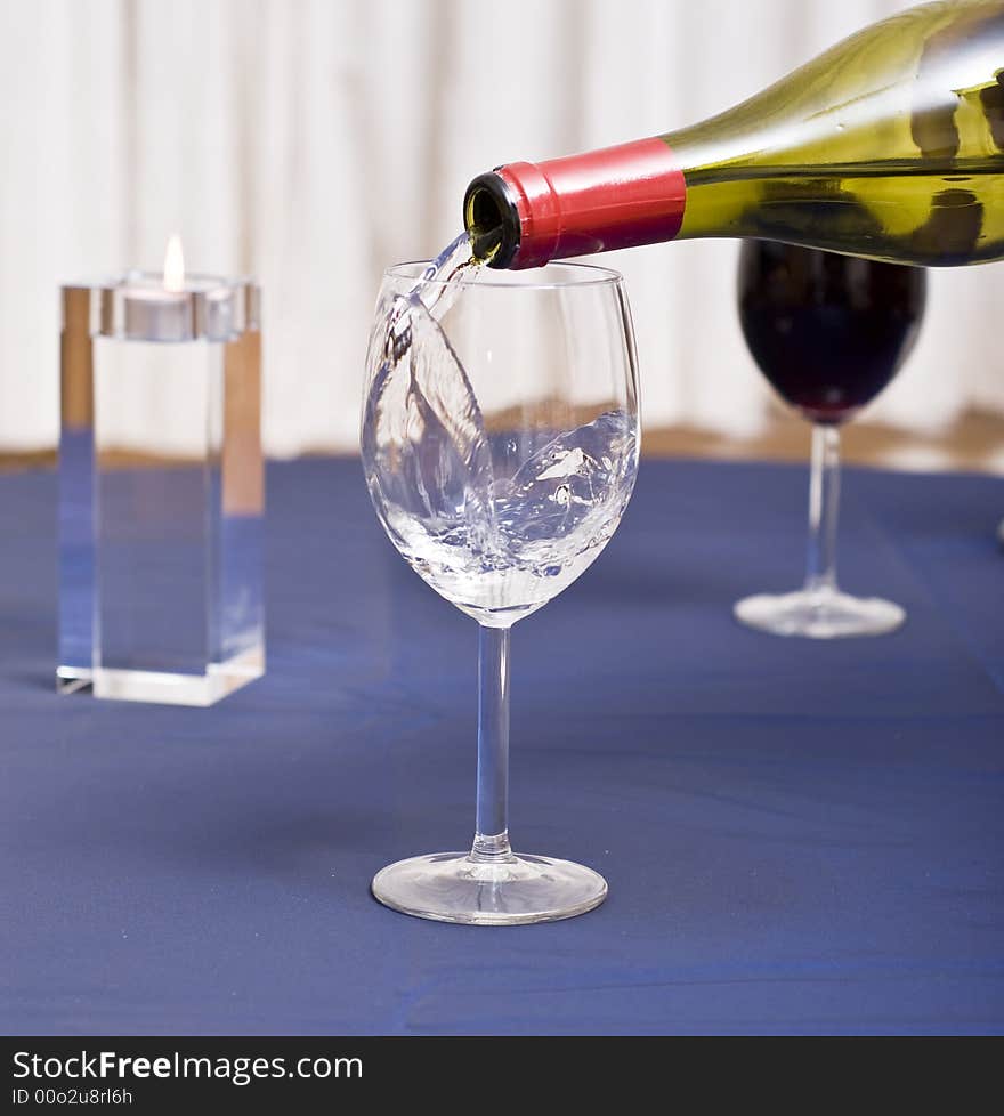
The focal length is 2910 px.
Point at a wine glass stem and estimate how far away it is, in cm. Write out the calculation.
Location: (492, 746)
Opposite edges: (492, 860), (494, 628)
Apparent size = √((494 − 492)² + (860 − 628)²) = 232 px
True size ≈ 6.6 cm
Distance from the camera = focal length × true size ÷ apparent size = 2910 × 6.6 ÷ 232 = 82.8 cm
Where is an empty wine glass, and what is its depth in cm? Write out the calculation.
Location: (499, 507)
Opposite edges: (487, 923), (504, 273)
Apparent size = √((504 − 487)² + (923 − 273)²) = 650 px
True size ≈ 17.4 cm
Distance from the camera = focal length × true size ÷ apparent size = 2910 × 17.4 ÷ 650 = 77.9 cm
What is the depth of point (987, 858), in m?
0.845
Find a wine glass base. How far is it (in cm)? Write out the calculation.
Location: (490, 889)
Opposite edges: (373, 887), (606, 891)
Apparent size = √((606 − 373)² + (891 − 887)²) = 233 px
True size ≈ 6.5 cm
Distance from the camera = focal length × true size ÷ apparent size = 2910 × 6.5 ÷ 233 = 81.2 cm
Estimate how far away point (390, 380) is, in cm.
77.8
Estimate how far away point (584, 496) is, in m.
0.786
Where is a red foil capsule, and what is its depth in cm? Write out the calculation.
Location: (596, 202)
Opposite edges: (520, 216), (685, 182)
Apparent size = √((685 − 520)² + (216 − 182)²) = 168 px
True size ≈ 4.5 cm
Distance from the camera = focal length × true size ÷ apparent size = 2910 × 4.5 ÷ 168 = 77.9 cm
